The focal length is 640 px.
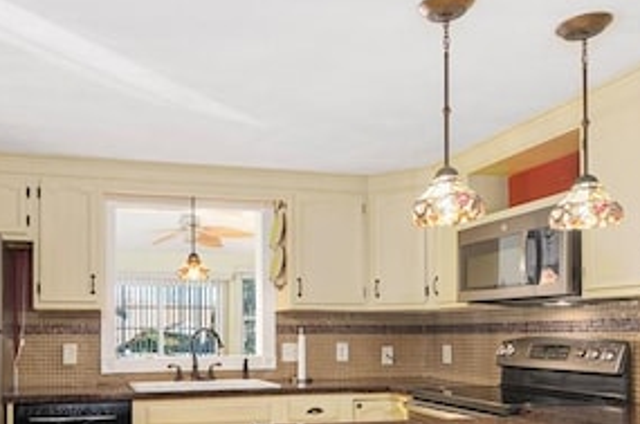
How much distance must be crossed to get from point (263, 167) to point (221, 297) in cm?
359

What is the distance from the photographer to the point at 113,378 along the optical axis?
3.78 metres

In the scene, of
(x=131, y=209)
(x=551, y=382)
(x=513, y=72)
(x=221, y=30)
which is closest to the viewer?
(x=221, y=30)

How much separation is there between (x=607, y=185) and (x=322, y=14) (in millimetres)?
1457

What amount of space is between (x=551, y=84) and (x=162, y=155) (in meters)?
2.05

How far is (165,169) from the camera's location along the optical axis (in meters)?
3.92

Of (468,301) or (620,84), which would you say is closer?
(620,84)

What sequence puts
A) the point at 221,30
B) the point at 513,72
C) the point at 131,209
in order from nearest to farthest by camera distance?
the point at 221,30 < the point at 513,72 < the point at 131,209

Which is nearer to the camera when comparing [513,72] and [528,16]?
[528,16]

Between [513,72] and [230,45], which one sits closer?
[230,45]

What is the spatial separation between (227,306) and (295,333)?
3.17 m

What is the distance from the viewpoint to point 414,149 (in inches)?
153

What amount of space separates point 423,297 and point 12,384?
255 centimetres

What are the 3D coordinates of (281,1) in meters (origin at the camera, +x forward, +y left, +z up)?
(2.06, 0.14, 0.64)

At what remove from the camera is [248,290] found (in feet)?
20.1

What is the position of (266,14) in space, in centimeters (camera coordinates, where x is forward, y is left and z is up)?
(213, 19, 63)

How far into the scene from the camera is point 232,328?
24.8 ft

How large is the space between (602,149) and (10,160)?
300 centimetres

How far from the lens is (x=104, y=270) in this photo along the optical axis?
371 cm

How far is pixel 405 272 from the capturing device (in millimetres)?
4274

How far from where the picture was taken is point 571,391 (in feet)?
10.6

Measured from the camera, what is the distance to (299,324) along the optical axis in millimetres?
4392

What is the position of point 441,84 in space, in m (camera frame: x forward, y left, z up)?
(2.85, -0.47, 0.52)
